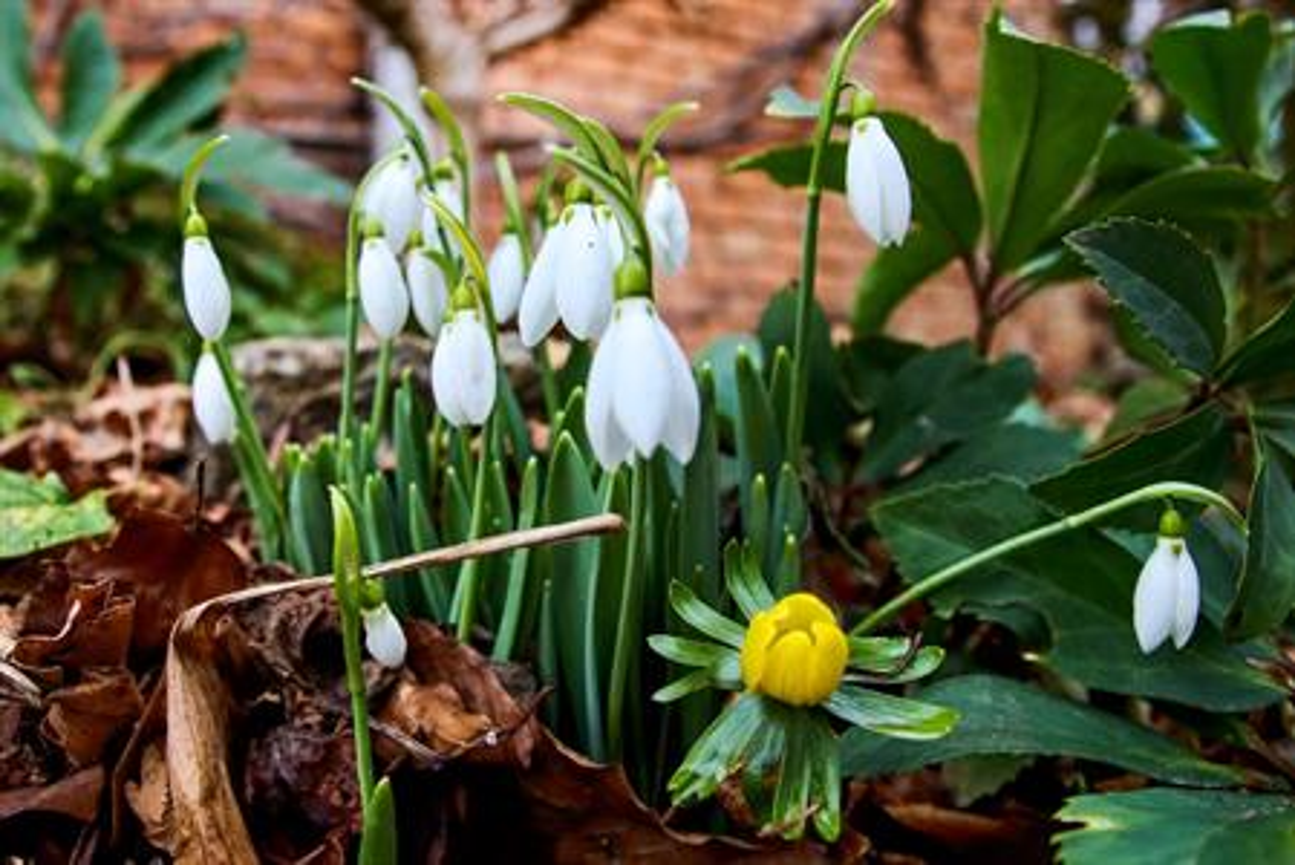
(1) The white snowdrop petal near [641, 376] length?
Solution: 0.023 metres
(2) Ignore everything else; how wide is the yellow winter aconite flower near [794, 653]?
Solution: 0.017 metres
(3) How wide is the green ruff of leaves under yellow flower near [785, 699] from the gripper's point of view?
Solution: 0.038 metres
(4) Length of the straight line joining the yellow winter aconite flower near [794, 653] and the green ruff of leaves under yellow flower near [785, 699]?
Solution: 0.009 metres
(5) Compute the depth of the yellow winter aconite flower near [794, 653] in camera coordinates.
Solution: 0.308 metres
